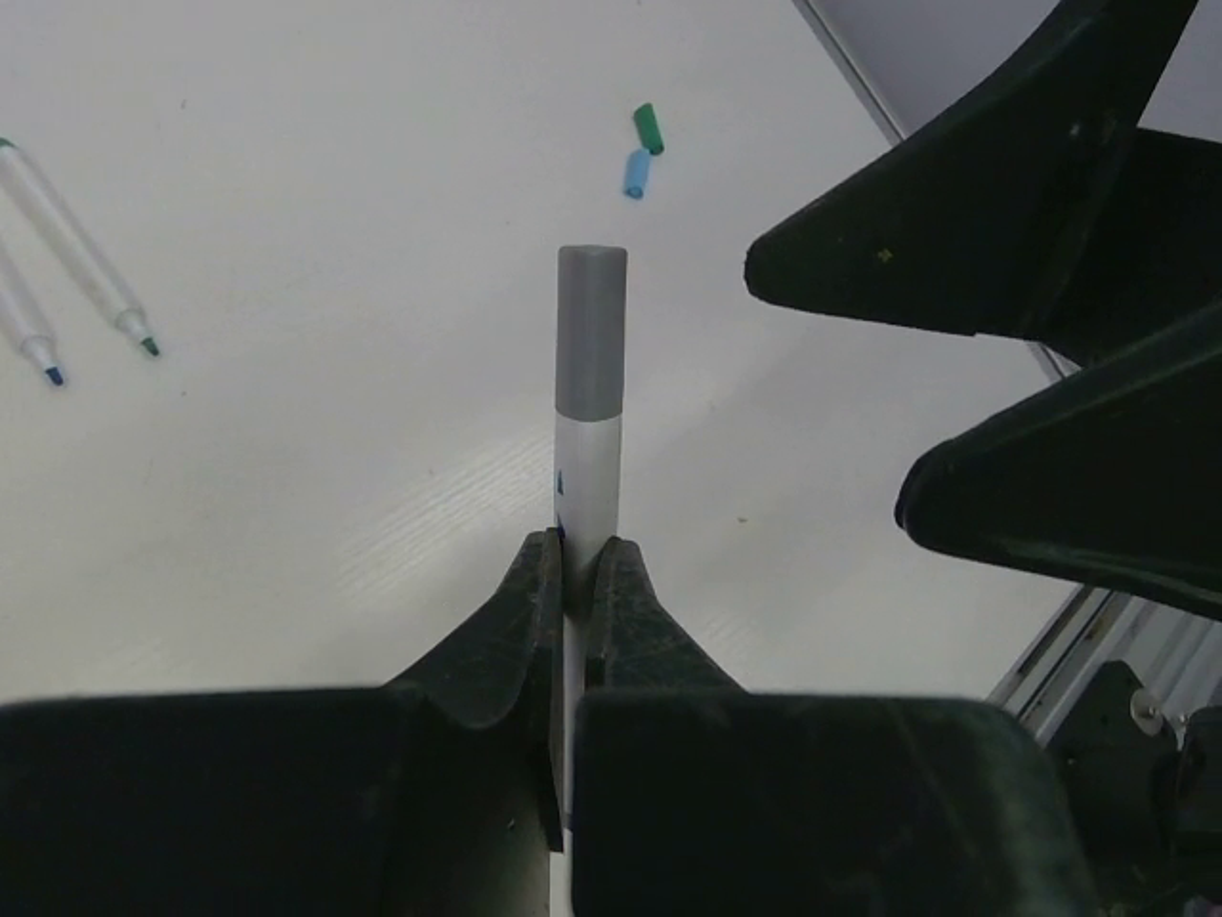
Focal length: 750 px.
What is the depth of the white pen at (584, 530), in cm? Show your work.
True span ≈ 1.0 cm
Edge pixels: (559, 530), (615, 531)
Span in pixels = √((615 - 559)² + (531 - 530)²) = 56 px
Distance = focal length · true span / span in pixels = 750 · 1.0 / 56 = 13.4 cm
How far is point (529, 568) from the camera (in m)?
0.121
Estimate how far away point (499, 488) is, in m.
0.366
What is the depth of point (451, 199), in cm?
40.1
